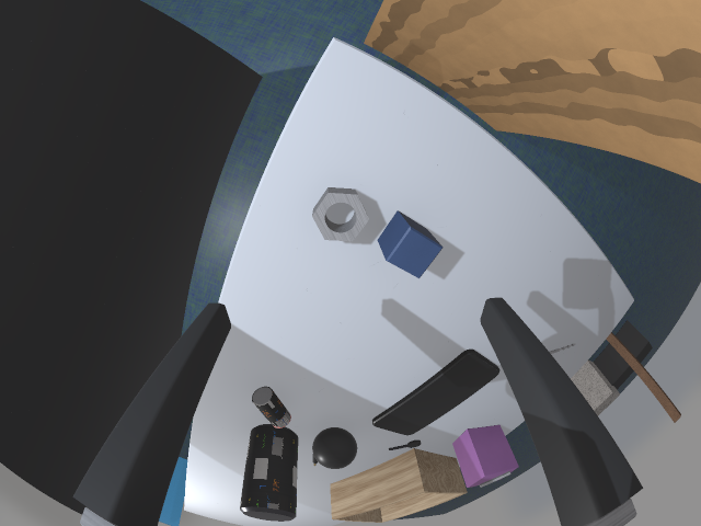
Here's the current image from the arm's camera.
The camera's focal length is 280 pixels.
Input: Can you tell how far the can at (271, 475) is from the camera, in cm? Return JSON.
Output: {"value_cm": 24.6}
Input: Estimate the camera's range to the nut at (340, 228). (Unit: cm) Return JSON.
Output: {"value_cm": 19.0}
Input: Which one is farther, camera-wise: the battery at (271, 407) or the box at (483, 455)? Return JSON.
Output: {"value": "box"}
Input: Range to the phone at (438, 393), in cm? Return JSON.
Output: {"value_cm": 29.2}
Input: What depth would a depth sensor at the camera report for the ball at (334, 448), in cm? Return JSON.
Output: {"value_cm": 27.8}
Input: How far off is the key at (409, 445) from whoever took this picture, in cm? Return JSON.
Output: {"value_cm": 36.3}
